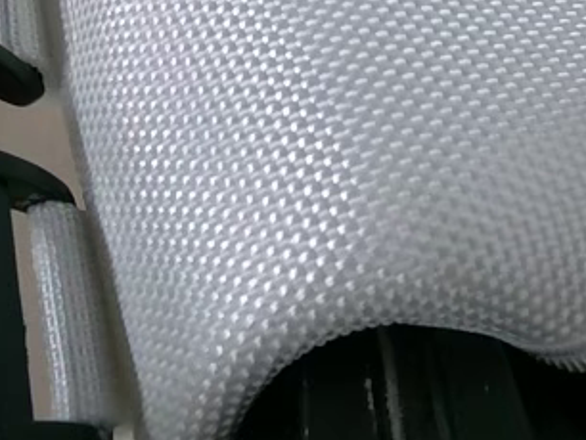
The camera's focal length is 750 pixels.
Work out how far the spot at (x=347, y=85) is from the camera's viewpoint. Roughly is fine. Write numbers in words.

Seven centimetres

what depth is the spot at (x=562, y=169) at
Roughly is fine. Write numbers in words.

Seven centimetres

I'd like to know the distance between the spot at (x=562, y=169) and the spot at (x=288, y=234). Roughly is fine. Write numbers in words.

Three centimetres

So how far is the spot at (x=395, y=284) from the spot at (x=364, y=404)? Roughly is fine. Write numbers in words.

One centimetre

